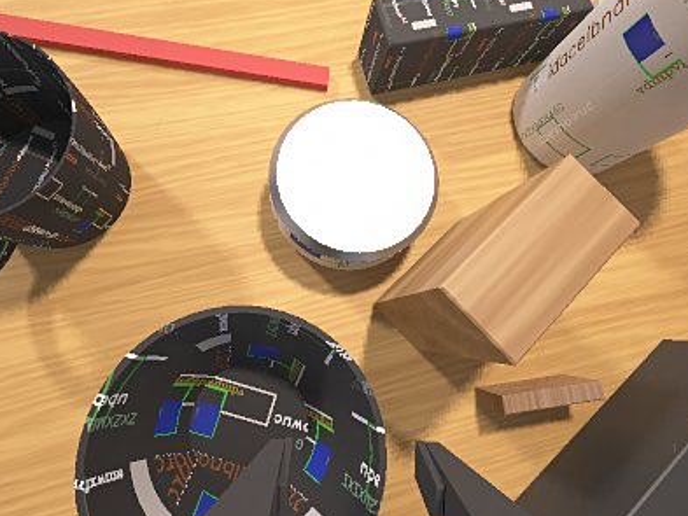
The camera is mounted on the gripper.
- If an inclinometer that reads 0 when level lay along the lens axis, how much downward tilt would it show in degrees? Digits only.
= 77
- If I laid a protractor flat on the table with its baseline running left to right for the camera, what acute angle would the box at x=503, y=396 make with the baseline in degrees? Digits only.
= 8
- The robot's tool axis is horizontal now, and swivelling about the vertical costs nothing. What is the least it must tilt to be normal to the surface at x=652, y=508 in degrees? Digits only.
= 89
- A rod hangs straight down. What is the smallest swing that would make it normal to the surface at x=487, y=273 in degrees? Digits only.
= 0
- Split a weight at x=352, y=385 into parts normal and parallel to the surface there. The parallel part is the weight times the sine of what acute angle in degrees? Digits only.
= 68
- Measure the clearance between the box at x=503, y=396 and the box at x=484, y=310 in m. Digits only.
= 0.04
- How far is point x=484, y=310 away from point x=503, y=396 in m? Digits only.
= 0.09
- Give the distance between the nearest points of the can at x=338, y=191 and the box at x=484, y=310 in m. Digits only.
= 0.01
